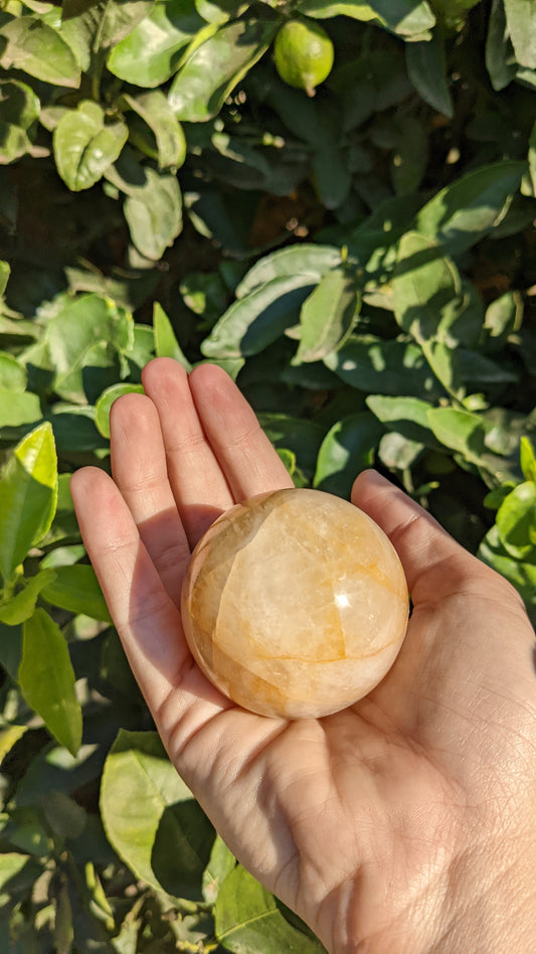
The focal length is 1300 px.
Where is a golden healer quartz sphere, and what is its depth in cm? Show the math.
Location: (294, 604)
Edges: (290, 491), (298, 717)
Span in pixels = √((298 - 290)² + (717 - 491)²) = 226 px
Actual span ≈ 7.3 cm
Distance = focal length × actual span / span in pixels = 1300 × 7.3 / 226 = 42.0 cm
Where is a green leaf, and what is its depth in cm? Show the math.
Location: (153, 816)
Edges: (119, 734), (187, 895)
Span in pixels = √((187 - 119)² + (895 - 734)²) = 175 px
Actual span ≈ 6.3 cm
Distance = focal length × actual span / span in pixels = 1300 × 6.3 / 175 = 46.8 cm
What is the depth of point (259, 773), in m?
0.426
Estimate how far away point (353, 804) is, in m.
0.412
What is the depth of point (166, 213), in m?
0.494
